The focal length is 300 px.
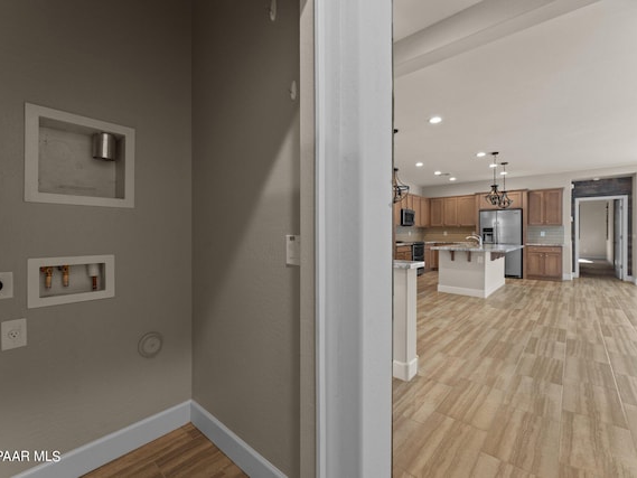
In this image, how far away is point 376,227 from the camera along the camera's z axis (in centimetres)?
82

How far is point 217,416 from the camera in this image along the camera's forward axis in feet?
5.15

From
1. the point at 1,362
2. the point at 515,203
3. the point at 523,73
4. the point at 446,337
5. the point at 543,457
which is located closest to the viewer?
the point at 1,362

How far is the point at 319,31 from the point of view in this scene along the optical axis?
2.69 ft

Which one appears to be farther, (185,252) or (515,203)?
(515,203)

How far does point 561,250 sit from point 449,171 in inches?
125

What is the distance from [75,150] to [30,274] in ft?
2.04

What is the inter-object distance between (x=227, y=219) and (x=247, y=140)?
400mm

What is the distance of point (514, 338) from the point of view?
336 centimetres

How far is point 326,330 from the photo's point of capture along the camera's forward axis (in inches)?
33.3

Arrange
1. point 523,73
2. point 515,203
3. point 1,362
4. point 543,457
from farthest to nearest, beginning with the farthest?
point 515,203 > point 523,73 > point 543,457 > point 1,362

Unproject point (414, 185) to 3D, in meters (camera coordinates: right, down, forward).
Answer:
(2.91, -1.65, 9.26)

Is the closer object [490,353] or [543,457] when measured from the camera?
[543,457]

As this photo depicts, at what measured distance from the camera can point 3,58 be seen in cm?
117

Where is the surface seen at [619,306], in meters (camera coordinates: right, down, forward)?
(4.62, 1.03, 4.79)

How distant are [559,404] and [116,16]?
3.52 m

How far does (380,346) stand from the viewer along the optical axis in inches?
33.0

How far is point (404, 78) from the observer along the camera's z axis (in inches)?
114

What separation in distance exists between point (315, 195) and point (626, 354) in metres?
3.75

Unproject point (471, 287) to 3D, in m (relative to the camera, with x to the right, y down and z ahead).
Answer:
(2.73, 0.86, 5.48)

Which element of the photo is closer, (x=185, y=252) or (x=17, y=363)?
(x=17, y=363)

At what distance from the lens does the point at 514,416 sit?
76.3 inches

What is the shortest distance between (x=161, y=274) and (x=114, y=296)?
242mm
